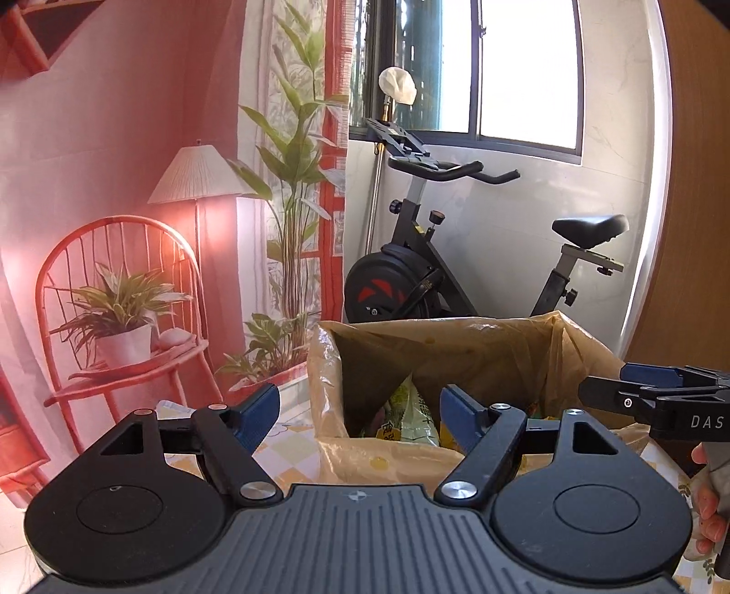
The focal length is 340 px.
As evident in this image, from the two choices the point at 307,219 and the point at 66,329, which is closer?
the point at 66,329

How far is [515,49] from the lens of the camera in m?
1.03

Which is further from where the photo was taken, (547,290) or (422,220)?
(422,220)

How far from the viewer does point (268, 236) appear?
86.4 cm

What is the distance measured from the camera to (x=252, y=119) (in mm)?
704

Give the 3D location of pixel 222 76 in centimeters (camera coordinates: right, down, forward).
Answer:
(-30.7, -52.5, 59.7)

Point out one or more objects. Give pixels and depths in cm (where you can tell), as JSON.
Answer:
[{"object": "wooden panel", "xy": [698, 229]}, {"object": "green bag", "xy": [411, 421], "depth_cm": 31.6}, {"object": "yellowish plastic bag", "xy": [479, 347], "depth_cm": 37.3}]

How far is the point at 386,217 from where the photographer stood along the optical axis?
157.8cm

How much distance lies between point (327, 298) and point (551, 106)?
117.2 centimetres

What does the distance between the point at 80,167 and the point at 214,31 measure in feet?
1.37

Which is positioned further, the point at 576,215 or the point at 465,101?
the point at 465,101

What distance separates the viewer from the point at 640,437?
0.18m

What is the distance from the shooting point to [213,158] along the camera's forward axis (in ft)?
2.18

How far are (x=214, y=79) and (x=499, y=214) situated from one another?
1095 millimetres

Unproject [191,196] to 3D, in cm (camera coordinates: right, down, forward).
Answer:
(-36.8, -24.9, 65.9)

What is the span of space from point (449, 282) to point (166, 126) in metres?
0.98

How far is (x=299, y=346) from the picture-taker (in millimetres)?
1075

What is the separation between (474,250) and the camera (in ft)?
4.45
